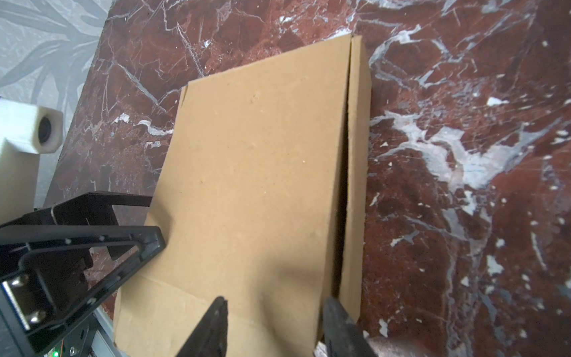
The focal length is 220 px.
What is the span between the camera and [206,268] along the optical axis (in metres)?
0.131

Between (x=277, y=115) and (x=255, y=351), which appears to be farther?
(x=277, y=115)

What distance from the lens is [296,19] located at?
0.221m

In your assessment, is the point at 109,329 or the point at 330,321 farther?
the point at 109,329

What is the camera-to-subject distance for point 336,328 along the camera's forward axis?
0.249 feet

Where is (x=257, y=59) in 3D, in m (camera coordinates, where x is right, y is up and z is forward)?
(-0.031, 0.117, 0.235)

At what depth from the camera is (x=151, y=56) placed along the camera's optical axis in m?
0.341

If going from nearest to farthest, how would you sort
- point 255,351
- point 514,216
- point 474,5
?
point 255,351 < point 514,216 < point 474,5

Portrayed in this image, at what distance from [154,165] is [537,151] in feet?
1.122

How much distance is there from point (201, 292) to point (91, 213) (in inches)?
6.25

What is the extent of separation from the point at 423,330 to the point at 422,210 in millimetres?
64

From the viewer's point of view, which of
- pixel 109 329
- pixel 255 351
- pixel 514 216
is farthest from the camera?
pixel 109 329

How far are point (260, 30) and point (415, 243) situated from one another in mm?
236

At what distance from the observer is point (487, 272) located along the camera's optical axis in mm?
127

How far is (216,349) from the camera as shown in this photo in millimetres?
75

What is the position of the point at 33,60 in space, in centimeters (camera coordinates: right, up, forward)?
(-53.0, 23.4, 44.2)

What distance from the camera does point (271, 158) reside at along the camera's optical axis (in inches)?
5.15

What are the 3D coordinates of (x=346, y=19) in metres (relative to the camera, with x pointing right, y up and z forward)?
(0.051, 0.127, 0.195)

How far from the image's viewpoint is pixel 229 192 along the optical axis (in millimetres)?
138

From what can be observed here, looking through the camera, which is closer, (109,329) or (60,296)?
(60,296)

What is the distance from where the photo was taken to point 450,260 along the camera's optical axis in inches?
5.31

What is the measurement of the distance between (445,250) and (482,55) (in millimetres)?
114

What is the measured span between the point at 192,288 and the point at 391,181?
14.3cm
